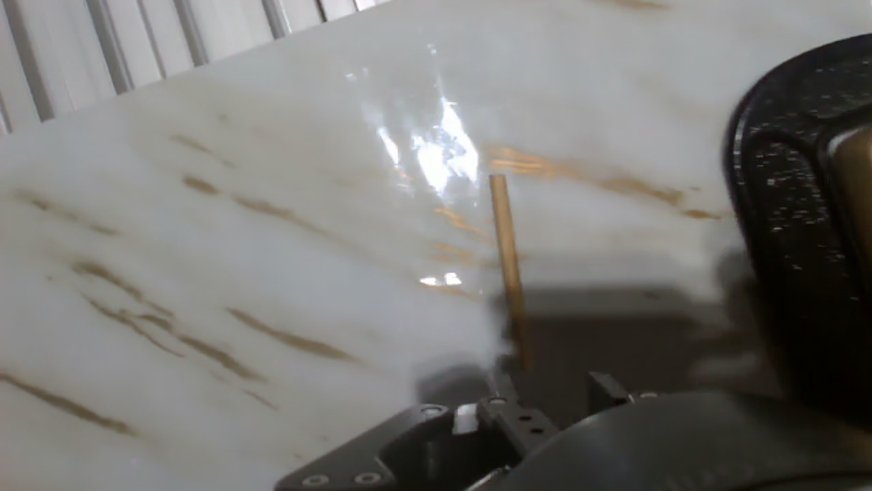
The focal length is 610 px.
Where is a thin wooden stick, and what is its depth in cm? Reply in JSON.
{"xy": [497, 179], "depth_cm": 31.7}
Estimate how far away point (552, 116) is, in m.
0.32
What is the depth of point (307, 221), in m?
0.32
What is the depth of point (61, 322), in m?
0.33
